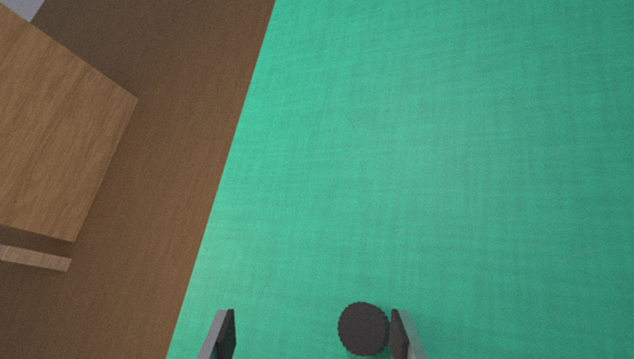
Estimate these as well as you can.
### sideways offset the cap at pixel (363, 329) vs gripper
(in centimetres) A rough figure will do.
right by 3 cm

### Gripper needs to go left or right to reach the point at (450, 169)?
right

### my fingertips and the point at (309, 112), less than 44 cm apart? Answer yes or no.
yes

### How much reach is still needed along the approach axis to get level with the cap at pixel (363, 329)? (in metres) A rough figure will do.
0.06 m

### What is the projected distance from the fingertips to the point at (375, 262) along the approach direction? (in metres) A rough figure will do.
0.10 m

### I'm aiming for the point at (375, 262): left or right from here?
right

